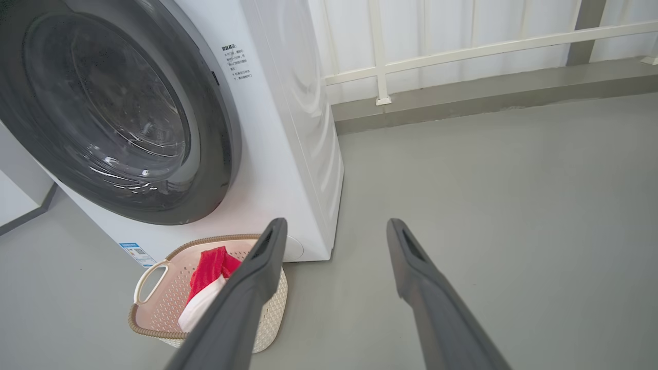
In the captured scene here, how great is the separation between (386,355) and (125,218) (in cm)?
70.3

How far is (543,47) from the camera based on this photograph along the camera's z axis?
1166 millimetres

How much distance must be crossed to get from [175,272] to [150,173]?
0.248 meters

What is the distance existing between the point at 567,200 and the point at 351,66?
3.492 ft

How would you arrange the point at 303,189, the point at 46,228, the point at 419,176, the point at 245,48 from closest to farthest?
the point at 245,48 → the point at 303,189 → the point at 419,176 → the point at 46,228

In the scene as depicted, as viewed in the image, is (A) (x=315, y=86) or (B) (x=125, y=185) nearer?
(B) (x=125, y=185)

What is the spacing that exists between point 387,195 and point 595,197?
1.829 feet

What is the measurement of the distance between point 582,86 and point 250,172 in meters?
1.420

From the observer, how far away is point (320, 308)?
1.935ft

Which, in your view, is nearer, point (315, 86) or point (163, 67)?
point (163, 67)

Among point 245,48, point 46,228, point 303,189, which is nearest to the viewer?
point 245,48

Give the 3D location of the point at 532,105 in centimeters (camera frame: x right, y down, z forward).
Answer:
(91.6, -45.5, 110.2)

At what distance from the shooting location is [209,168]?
0.453 m

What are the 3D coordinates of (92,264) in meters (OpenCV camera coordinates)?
(-0.917, 0.226, 0.950)

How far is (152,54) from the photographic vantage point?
35.5 centimetres

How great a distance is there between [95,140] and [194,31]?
385mm

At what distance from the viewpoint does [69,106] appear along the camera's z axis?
495mm

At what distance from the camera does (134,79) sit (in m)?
0.450

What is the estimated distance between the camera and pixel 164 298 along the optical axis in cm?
58.9

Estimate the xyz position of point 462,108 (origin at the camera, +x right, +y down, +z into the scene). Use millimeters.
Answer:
(618, -452, 1151)

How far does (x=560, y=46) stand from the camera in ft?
3.775

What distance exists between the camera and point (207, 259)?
56.1 centimetres

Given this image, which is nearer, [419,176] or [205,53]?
[205,53]
